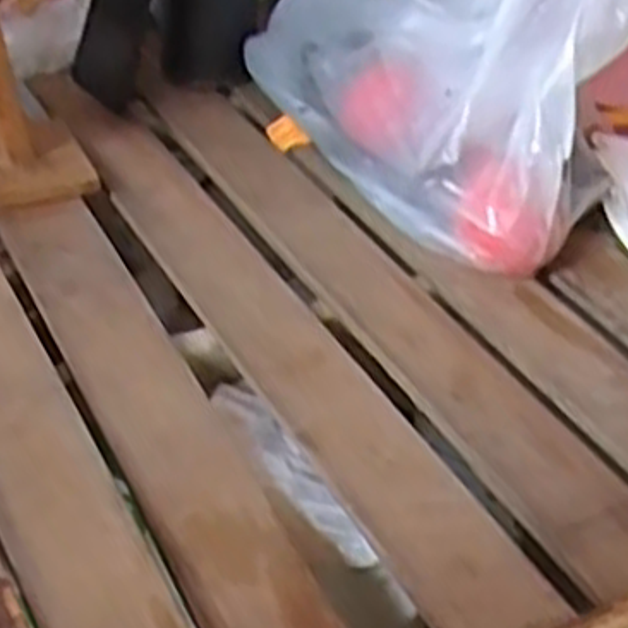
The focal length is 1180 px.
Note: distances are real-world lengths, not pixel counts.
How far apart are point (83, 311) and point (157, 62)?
350 mm

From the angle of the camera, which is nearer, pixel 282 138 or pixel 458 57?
pixel 458 57

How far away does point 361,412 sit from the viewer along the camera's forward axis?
632 mm

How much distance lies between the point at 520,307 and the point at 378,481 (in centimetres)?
19.2

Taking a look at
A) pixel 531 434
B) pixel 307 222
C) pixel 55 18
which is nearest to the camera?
pixel 531 434

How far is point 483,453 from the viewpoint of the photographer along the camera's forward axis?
1.993 feet

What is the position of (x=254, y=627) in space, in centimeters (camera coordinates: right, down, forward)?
(-2.6, 13.9, 52.6)

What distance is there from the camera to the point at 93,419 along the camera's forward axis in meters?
0.650

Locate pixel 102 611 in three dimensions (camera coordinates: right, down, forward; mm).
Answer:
(-92, 130, 520)

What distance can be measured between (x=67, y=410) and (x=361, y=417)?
15.3 cm

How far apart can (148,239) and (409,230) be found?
17.3 cm

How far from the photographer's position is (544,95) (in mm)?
699

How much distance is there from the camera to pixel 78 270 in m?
0.733

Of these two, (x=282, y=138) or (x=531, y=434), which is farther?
(x=282, y=138)

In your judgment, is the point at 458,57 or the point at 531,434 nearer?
the point at 531,434

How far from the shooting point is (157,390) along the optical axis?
0.662 metres

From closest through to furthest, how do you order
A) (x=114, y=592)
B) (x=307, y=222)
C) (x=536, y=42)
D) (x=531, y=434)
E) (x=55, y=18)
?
(x=114, y=592) → (x=531, y=434) → (x=536, y=42) → (x=307, y=222) → (x=55, y=18)

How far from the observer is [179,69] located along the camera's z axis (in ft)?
3.293

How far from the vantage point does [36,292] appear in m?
0.705

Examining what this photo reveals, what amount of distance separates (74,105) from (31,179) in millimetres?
155

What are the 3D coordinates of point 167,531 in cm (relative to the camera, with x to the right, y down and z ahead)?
(-6.9, 10.3, 56.2)

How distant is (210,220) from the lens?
795mm

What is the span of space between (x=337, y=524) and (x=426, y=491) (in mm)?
50
